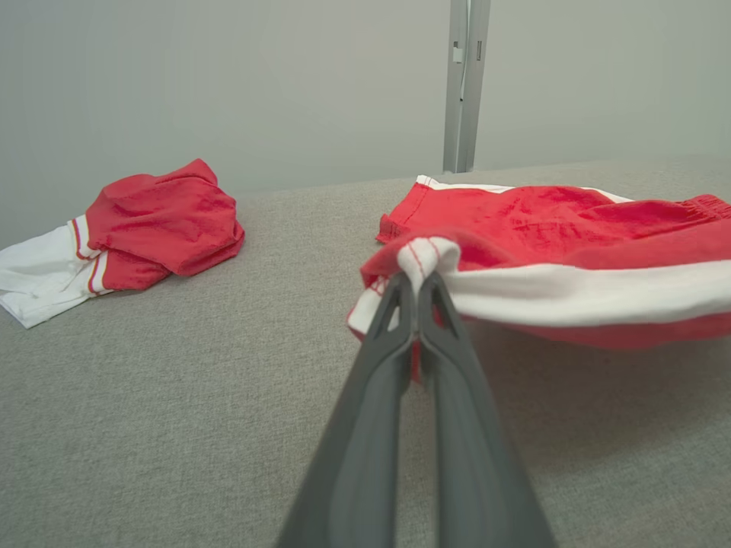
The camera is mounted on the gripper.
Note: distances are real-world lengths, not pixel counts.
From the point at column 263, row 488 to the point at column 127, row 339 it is 156 mm.
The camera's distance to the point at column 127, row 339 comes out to 278 mm.
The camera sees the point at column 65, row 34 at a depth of 593 mm.
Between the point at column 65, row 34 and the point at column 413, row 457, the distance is 794 mm.
